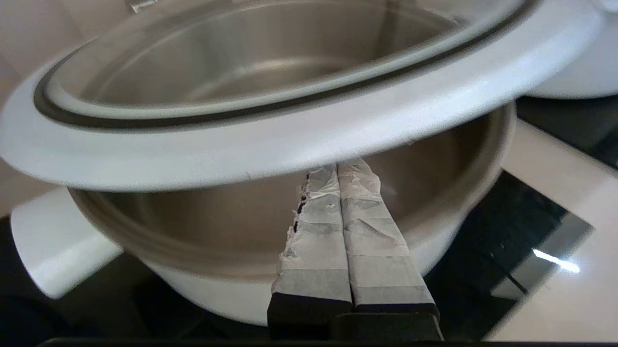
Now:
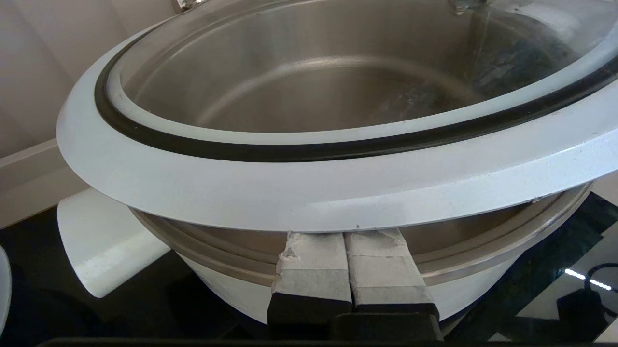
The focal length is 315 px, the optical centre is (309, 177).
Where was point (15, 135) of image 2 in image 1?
out of view
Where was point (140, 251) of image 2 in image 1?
[95, 252]
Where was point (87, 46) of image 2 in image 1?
[42, 51]
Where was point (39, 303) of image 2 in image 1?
[1, 310]
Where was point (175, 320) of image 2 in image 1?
[138, 317]
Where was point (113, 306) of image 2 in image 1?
[78, 307]
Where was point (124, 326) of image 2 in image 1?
[89, 325]
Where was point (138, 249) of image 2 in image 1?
[93, 251]
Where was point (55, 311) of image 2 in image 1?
[18, 316]
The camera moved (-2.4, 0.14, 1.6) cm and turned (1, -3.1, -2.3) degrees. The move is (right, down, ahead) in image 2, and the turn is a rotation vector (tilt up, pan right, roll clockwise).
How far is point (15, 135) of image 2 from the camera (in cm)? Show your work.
Match in image 1: out of view, so can't triangulate
Depth ≈ 36.9 cm
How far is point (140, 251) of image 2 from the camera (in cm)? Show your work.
Match in image 1: (95, 252)
Lens distortion: small
Without the rotation = (95, 252) rotated by (-1, 3.1, 2.3) degrees = (115, 247)
Disparity in x = 115 - 140 = -25 px
Pixels from centre = 115 - 309 = -194 px
Depth = (focal length · move right - pixels from centre · move ahead) / disparity = (315 · (-2.4) - (-194) · 1.6) / (-25) = (-756 - (-310.4)) / (-25) = -445.6 / (-25) = 17.8 cm
